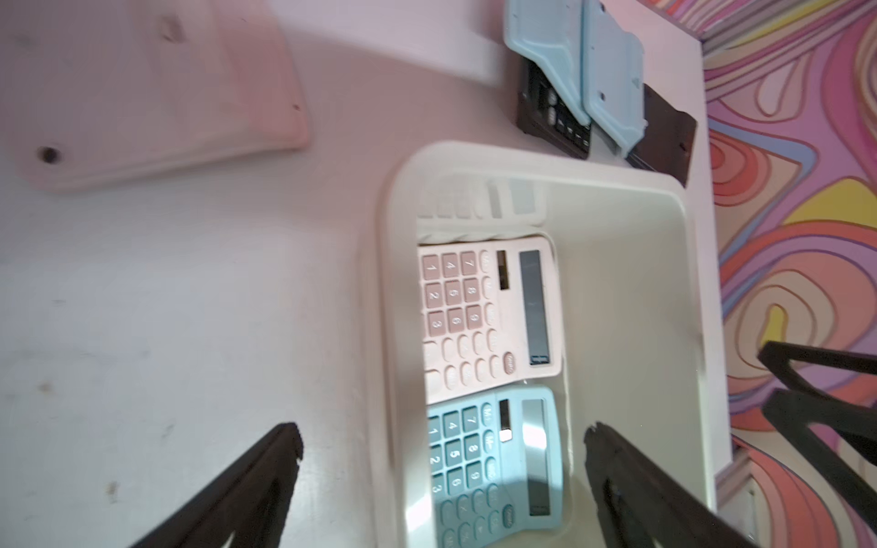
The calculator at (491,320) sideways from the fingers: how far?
right by 4 cm
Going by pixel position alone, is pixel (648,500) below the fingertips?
yes
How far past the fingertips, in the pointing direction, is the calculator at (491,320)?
around 15 cm
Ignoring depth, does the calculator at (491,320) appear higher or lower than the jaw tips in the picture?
higher
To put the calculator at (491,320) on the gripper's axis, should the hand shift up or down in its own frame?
down
